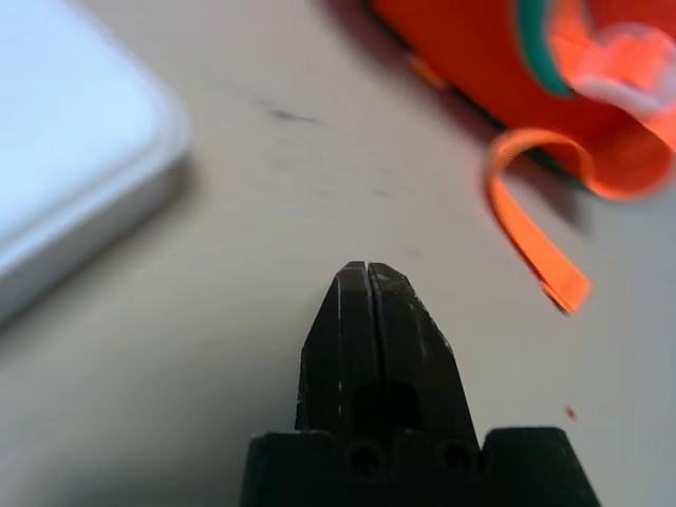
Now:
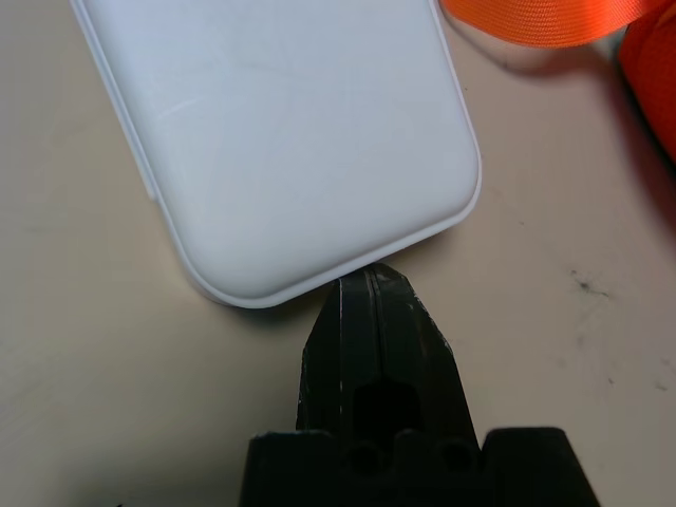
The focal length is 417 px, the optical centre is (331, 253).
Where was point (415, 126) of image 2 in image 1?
out of view
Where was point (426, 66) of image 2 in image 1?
out of view
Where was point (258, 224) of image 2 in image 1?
out of view
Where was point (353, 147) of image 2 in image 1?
out of view
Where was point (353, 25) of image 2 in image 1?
out of view
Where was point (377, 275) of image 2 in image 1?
on the gripper
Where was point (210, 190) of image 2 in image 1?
out of view
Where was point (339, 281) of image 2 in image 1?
on the gripper
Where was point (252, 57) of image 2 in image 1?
out of view
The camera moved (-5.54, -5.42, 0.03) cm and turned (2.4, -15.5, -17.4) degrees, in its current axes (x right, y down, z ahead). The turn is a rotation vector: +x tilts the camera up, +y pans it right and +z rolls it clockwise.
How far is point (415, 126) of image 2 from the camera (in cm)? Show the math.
Same point in image 1: out of view, so can't triangulate
Depth ≈ 11.8 cm
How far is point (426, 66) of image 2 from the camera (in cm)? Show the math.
Same point in image 1: out of view, so can't triangulate
Depth ≈ 12.1 cm
